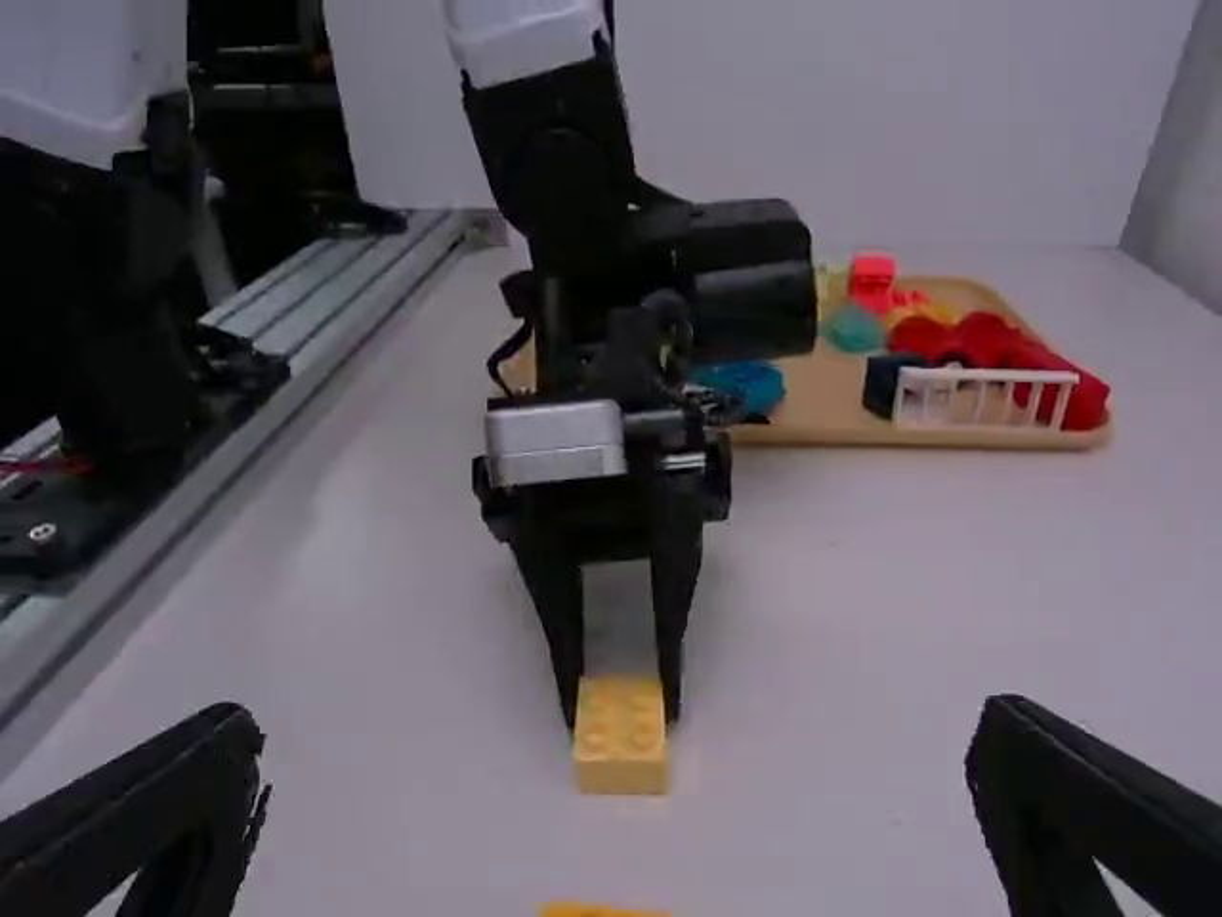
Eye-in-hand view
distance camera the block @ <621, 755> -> I'd say 25.7 cm.
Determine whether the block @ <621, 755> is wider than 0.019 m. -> yes
